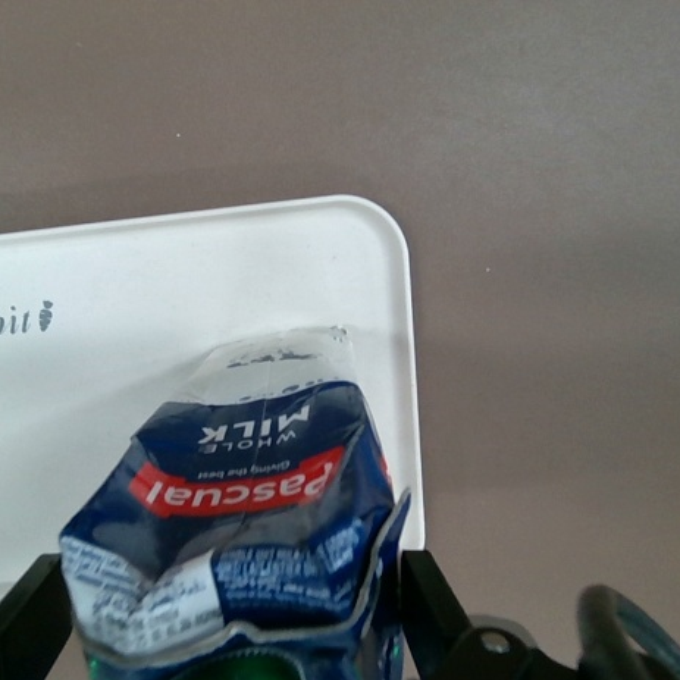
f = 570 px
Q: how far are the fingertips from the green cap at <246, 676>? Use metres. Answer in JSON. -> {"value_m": 0.061}
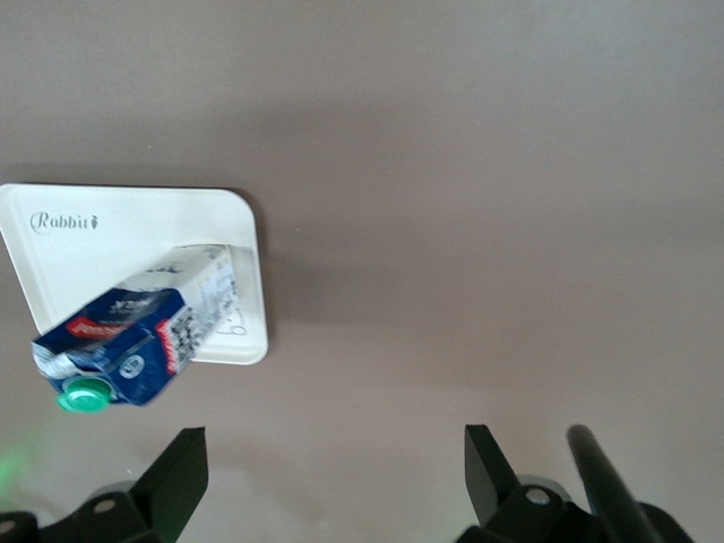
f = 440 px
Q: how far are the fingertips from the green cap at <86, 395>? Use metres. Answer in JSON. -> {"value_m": 0.245}
